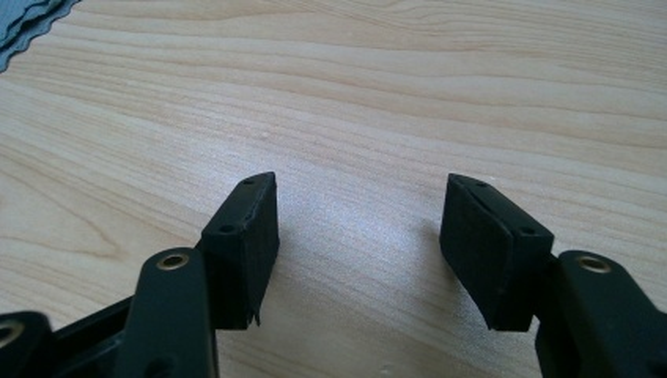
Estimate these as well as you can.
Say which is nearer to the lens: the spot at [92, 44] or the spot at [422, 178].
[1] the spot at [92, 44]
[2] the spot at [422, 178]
2
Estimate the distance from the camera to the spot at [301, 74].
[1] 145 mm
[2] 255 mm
1
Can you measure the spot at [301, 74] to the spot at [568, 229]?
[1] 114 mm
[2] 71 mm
1
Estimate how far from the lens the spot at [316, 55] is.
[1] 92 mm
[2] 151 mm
2
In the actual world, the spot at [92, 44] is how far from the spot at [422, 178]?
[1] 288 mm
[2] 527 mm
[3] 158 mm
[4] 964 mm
3
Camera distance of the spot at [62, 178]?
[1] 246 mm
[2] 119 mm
2
